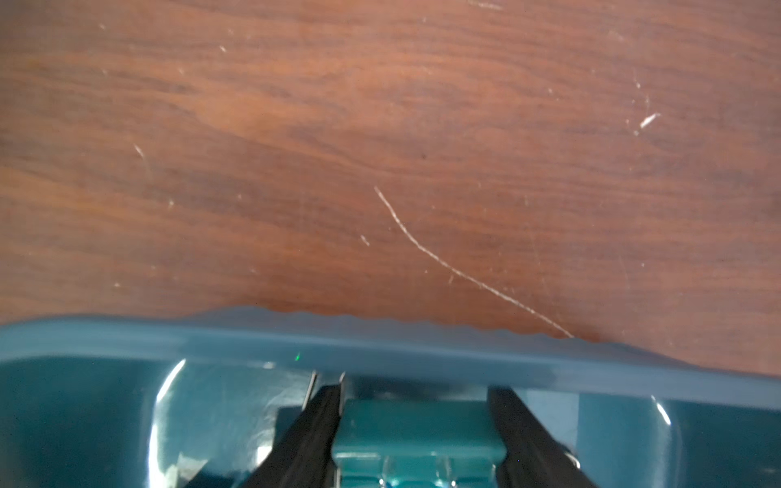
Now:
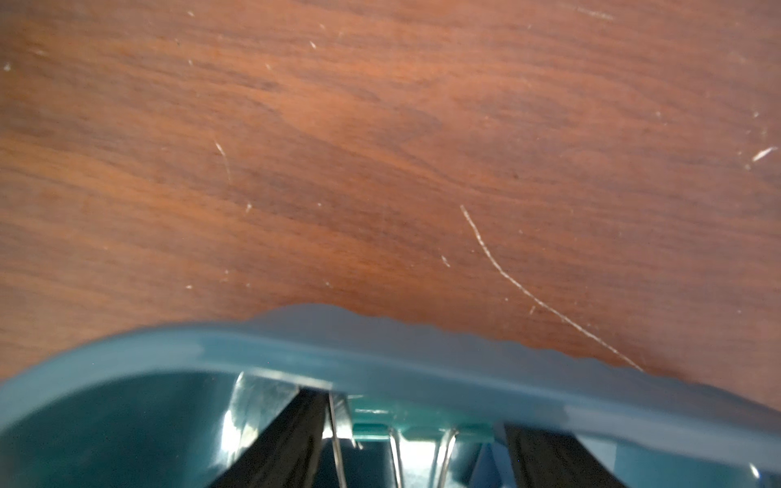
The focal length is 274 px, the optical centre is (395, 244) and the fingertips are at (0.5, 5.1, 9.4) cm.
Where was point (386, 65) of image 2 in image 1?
[293, 63]
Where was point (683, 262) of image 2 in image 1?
[587, 224]
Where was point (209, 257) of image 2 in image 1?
[135, 255]
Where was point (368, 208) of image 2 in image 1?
[287, 196]
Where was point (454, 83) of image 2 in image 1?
[358, 75]
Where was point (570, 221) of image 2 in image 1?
[479, 194]
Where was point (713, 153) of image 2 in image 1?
[603, 123]
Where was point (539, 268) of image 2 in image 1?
[454, 240]
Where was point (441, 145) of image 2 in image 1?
[352, 133]
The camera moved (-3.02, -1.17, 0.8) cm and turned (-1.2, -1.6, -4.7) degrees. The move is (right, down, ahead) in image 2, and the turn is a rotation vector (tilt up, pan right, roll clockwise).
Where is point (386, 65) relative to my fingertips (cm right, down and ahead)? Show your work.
Match in image 1: (293, 63)
Lens distortion: small
Corrected for the turn = (293, 63) rotated by (1.2, 1.6, 4.7) degrees = (316, 49)
Shift in x = 316 - 386 = -70 px
Pixels from centre = 316 - 395 = -79 px
Depth = (focal length * move right - pixels from centre * move ahead) / shift = (274 * (-3.02) - (-79) * 0.8) / (-70) = (-827.48 - (-63.2)) / (-70) = -764.28 / (-70) = 10.9 cm
Right of the camera ≈ -0.4 cm
Down from the camera ≈ -6.7 cm
Offset = (right, down, depth) - fingertips = (-0.4, -6.7, 10.9) - (0.5, 5.1, 9.4) = (-0.9, -11.8, 1.5) cm
Between the fingers? no
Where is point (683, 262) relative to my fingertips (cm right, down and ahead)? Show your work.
Match in image 1: (587, 224)
Lens distortion: small
Corrected for the turn = (587, 224) rotated by (1.2, 1.6, 4.7) degrees = (600, 234)
Shift in x = 600 - 683 = -83 px
Pixels from centre = 600 - 395 = 205 px
Depth = (focal length * move right - pixels from centre * move ahead) / shift = (274 * (-3.02) - 205 * 0.8) / (-83) = (-827.48 - 164) / (-83) = -991.48 / (-83) = 11.9 cm
Right of the camera = (x - centre x) * depth / focal length = (683 - 395) * 11.9 / 274 = 12.5 cm
Down from the camera = (y - centre y) * depth / focal length = (262 - 244) * 11.9 / 274 = 0.8 cm
Offset = (right, down, depth) - fingertips = (12.5, 0.8, 11.9) - (0.5, 5.1, 9.4) = (12.0, -4.3, 2.5) cm
Between the fingers? no
